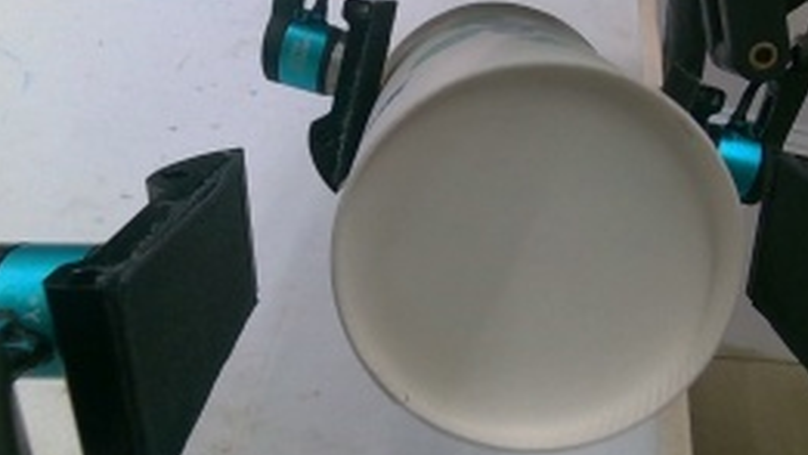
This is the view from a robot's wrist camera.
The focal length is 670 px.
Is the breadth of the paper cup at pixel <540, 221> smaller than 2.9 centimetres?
no
